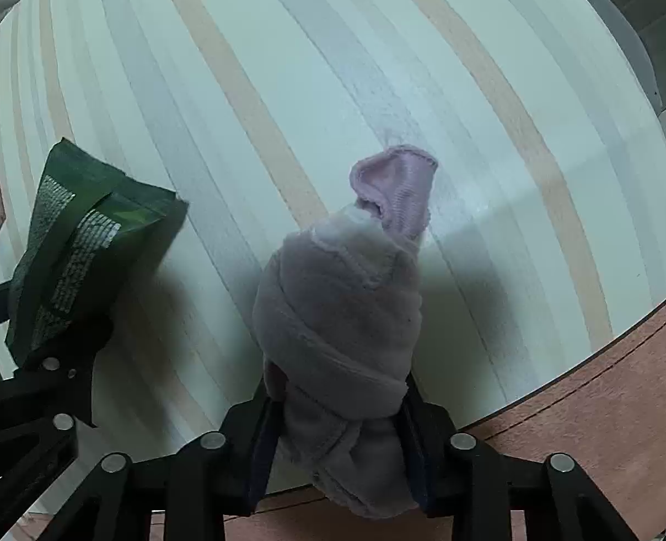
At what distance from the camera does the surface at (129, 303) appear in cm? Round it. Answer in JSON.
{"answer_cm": 12}
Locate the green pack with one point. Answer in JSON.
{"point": [80, 240]}
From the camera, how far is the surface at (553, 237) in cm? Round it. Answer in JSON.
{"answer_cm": 9}
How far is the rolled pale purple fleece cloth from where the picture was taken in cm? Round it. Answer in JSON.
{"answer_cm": 8}
